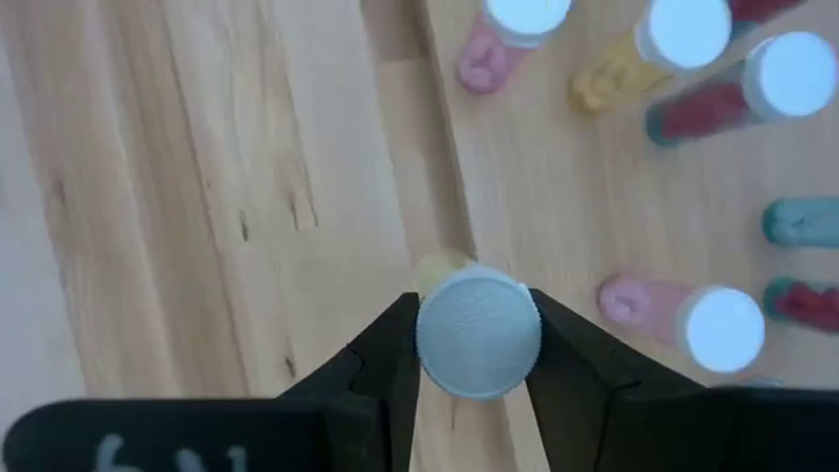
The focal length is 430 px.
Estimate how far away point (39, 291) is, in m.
0.210
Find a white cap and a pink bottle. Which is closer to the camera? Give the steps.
White cap: at (479, 321), depth ≈ 8.6 cm
Pink bottle: at (703, 320), depth ≈ 13.0 cm
Compare the depths: 8.6 < 13.0
Answer: white cap
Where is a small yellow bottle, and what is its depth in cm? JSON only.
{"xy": [677, 39], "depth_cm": 12.8}
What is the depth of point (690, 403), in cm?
4.5
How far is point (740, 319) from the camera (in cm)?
13.1
